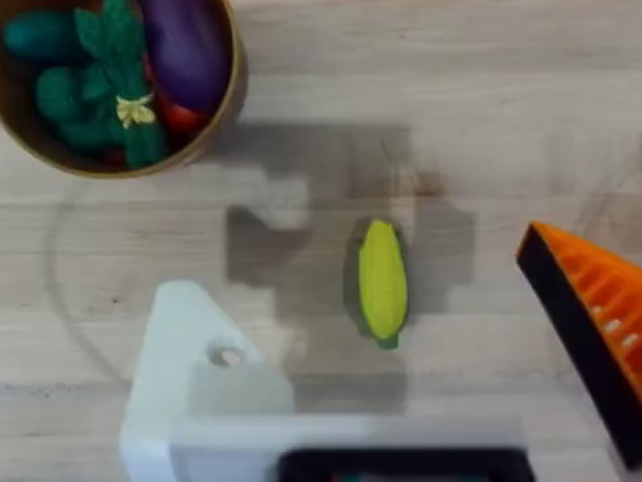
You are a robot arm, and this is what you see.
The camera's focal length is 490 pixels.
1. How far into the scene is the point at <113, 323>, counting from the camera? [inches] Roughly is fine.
14in
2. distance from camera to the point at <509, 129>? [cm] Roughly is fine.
38cm
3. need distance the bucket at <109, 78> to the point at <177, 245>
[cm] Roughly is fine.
13cm
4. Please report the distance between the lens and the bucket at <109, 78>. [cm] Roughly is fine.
28cm
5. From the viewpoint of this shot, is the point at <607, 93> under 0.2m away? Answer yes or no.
no
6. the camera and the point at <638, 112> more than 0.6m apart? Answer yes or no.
no
